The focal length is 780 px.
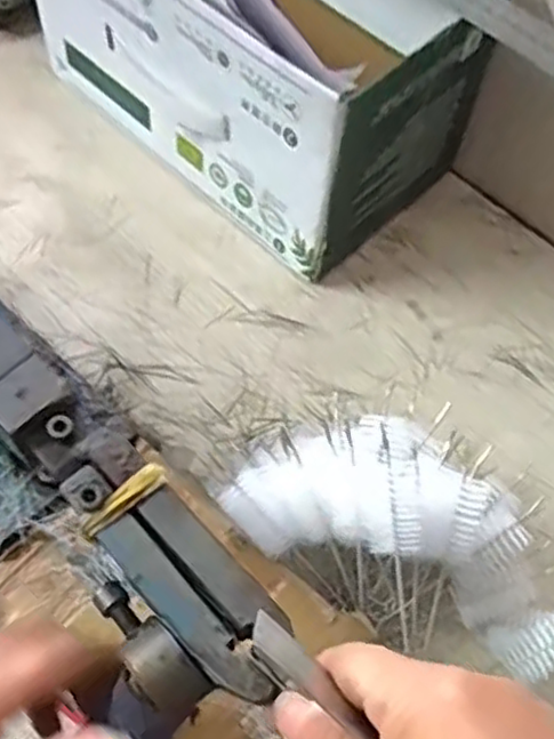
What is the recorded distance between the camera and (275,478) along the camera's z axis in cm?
37.8

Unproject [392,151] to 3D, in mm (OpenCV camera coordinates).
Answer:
(68, -125, 493)

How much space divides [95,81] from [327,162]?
22.1 centimetres

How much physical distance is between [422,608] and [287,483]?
0.102 metres

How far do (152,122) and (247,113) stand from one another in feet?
0.338

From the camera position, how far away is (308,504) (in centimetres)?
37.3

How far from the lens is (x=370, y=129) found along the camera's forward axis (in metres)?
0.450

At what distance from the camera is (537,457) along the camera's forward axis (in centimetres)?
47.0

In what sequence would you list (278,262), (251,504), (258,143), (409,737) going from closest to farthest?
1. (409,737)
2. (251,504)
3. (258,143)
4. (278,262)

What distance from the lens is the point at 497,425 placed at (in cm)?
47.8

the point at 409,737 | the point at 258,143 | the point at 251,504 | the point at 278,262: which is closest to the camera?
the point at 409,737

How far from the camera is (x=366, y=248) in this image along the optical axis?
55.3 centimetres

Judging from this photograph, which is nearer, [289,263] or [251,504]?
[251,504]

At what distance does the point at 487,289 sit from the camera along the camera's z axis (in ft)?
1.765

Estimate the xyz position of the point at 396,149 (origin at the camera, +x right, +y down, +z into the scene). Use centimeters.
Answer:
(7.1, -12.7, 49.7)

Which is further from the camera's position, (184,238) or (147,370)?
(184,238)

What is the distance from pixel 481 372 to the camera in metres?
0.505

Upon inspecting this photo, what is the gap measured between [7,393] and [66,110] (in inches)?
14.35

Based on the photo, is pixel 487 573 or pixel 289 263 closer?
pixel 487 573

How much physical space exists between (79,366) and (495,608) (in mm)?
287

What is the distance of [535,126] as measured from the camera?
1.758 ft

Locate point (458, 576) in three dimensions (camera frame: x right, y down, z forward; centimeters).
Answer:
(9.7, 11.1, 40.4)

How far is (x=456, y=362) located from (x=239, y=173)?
0.184 meters
